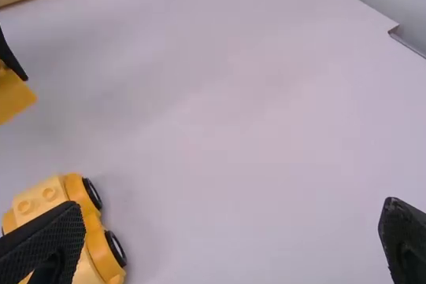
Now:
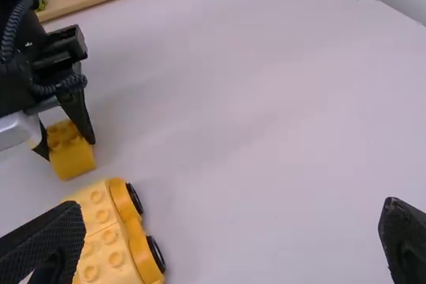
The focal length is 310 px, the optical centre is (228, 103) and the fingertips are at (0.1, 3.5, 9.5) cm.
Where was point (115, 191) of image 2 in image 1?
[70, 187]
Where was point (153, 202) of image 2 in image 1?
[113, 196]
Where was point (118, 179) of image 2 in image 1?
[74, 175]
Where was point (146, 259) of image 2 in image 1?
[104, 254]
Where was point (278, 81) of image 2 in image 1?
[242, 68]
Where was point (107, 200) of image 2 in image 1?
[61, 196]
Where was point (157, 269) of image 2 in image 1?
[116, 264]
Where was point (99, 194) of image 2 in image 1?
[53, 191]
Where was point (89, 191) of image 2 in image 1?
[41, 188]
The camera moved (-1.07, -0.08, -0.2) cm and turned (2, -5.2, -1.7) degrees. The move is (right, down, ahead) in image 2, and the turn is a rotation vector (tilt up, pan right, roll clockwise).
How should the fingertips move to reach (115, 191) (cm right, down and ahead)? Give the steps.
Match in image 1: (70, 187)
Lens distortion: small
Corrected for the turn = (70, 187) rotated by (-2, 5.2, 1.7) degrees = (100, 191)
Disparity in x = 100 - 115 = -15 px
Pixels from centre = 100 - 228 = -128 px
Depth = (focal length * move right - pixels from centre * move ahead) / disparity = (310 * (-1.07) - (-128) * (-0.2)) / (-15) = (-331.7 - 25.6) / (-15) = -357.3 / (-15) = 23.8 cm
Right of the camera = (x - centre x) * depth / focal length = (115 - 228) * 23.8 / 310 = -8.7 cm
Down from the camera = (y - centre y) * depth / focal length = (191 - 103) * 23.8 / 310 = 6.8 cm
Offset = (right, down, depth) - fingertips = (-8.7, 6.8, 23.8) - (0.1, 3.5, 9.5) = (-8.8, 3.3, 14.3) cm
Would closing now pinch that exact spot? no
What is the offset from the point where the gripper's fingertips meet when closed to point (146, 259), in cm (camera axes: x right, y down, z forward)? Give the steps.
Match in image 1: (104, 254)
Lens distortion: small
Corrected for the turn = (104, 254) rotated by (-2, 5.2, 1.7) degrees = (129, 259)
Disparity in x = 129 - 146 = -17 px
Pixels from centre = 129 - 228 = -99 px
Depth = (focal length * move right - pixels from centre * move ahead) / disparity = (310 * (-1.07) - (-99) * (-0.2)) / (-17) = (-331.7 - 19.8) / (-17) = -351.5 / (-17) = 20.7 cm
Right of the camera = (x - centre x) * depth / focal length = (146 - 228) * 20.7 / 310 = -5.5 cm
Down from the camera = (y - centre y) * depth / focal length = (259 - 103) * 20.7 / 310 = 10.4 cm
Offset = (right, down, depth) - fingertips = (-5.5, 10.4, 20.7) - (0.1, 3.5, 9.5) = (-5.6, 6.9, 11.2) cm
Would closing now pinch that exact spot? no
